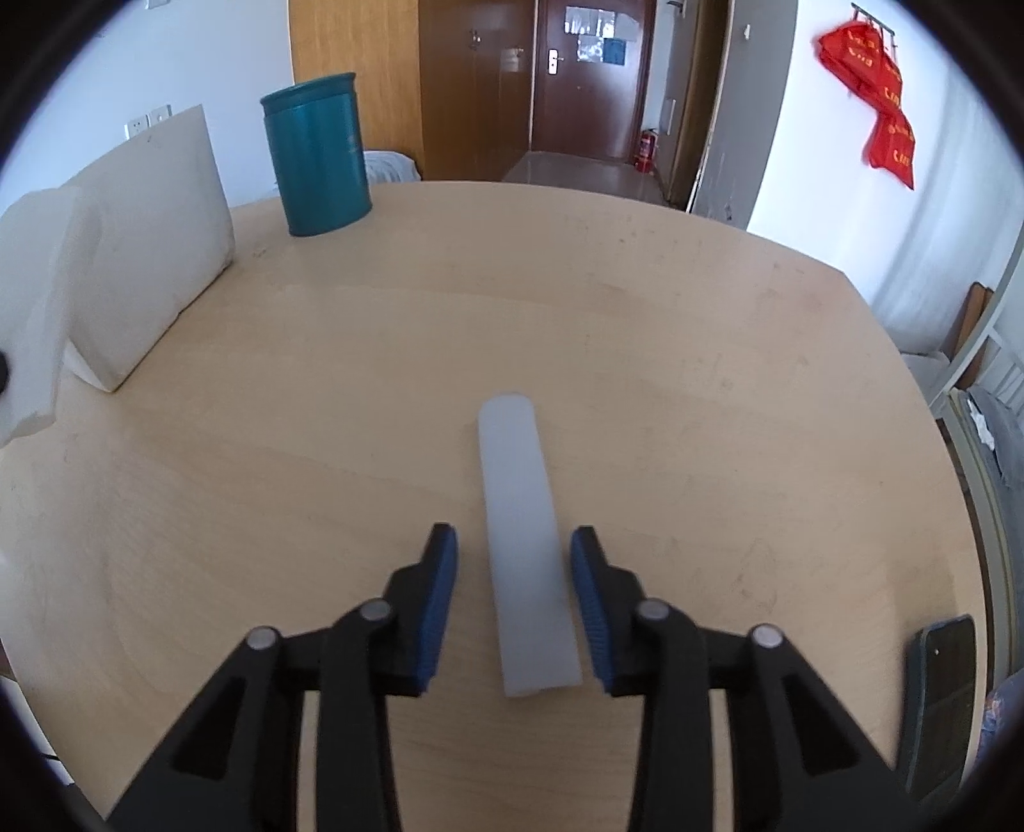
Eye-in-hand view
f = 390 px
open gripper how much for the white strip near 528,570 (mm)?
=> 23 millimetres
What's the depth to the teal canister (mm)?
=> 244 millimetres
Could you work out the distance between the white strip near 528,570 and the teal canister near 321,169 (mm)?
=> 337 millimetres
